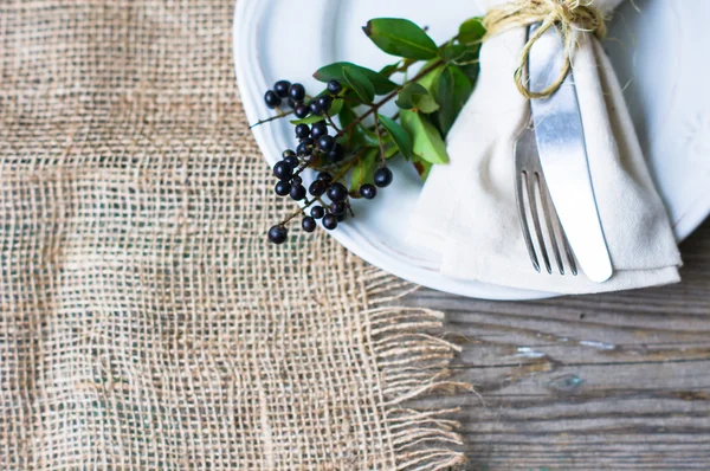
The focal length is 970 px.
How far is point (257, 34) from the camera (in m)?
0.49
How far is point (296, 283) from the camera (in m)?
0.53
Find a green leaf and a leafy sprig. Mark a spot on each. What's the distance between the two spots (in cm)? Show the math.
Green leaf: at (369, 73), depth ≈ 46.8 cm
Leafy sprig: at (363, 122), depth ≈ 49.4 cm
Offset in the image plane ≈ 2.1 cm
Depth offset = 49.4 - 46.8 = 2.6 cm
Total distance = √(offset in the image plane² + depth offset²) = √(2.1² + 2.6²) = 3.3 cm
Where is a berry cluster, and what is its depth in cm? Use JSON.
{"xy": [317, 159], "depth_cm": 46.2}
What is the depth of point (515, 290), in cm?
47.6
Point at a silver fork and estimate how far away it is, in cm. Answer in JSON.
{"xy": [534, 201], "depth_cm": 46.3}
